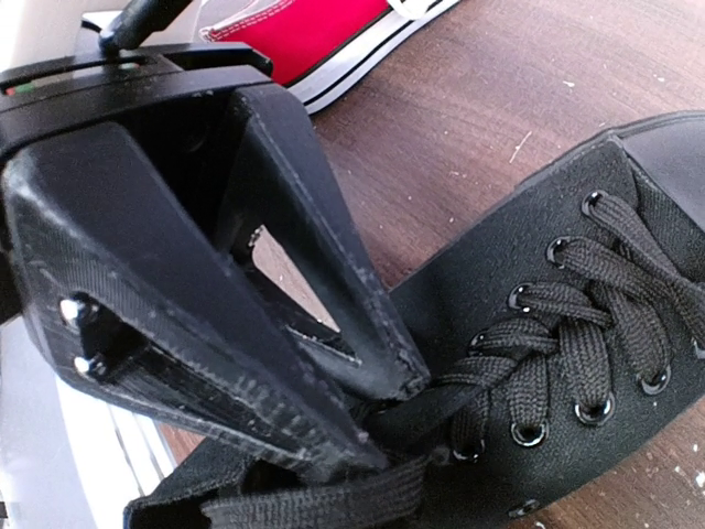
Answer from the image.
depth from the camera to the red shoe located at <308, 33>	17 cm
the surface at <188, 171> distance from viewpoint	7 cm
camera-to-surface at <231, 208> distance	8 cm
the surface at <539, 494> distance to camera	7 cm
